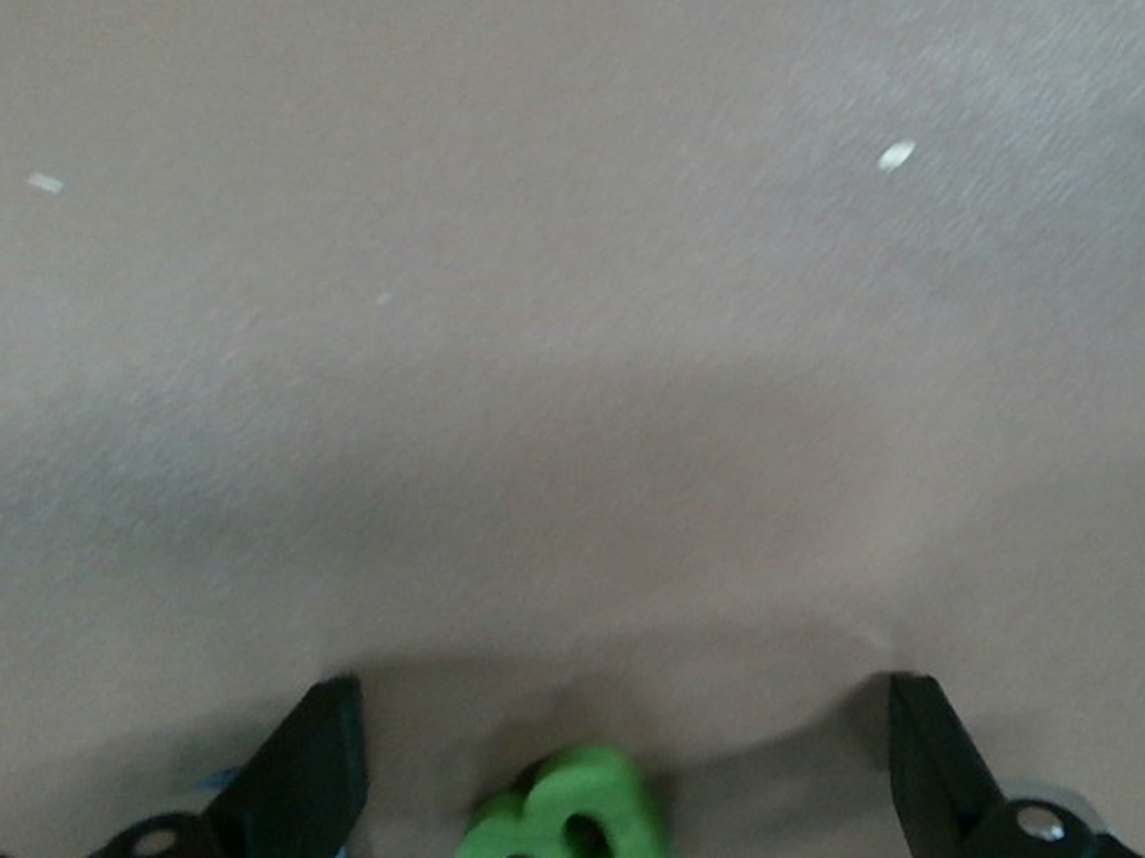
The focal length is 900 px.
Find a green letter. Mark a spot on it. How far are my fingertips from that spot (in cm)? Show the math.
Where the fingertips would meet: pixel (626, 694), depth ≈ 16.4 cm
Green letter: pixel (560, 842), depth ≈ 13.9 cm
Ahead = object depth - fingertip depth = 13.9 - 16.4 = -2.5 cm
Right of the fingertips ≈ -0.9 cm
Down from the fingertips ≈ 1.4 cm
Total distance = sqrt(ahead^2 + right^2 + down^2) = sqrt((-2.5)^2 + (-0.9)^2 + 1.4^2) = 3.0 cm
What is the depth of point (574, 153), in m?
0.142
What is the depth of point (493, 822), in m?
0.138
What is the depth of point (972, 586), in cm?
14.5
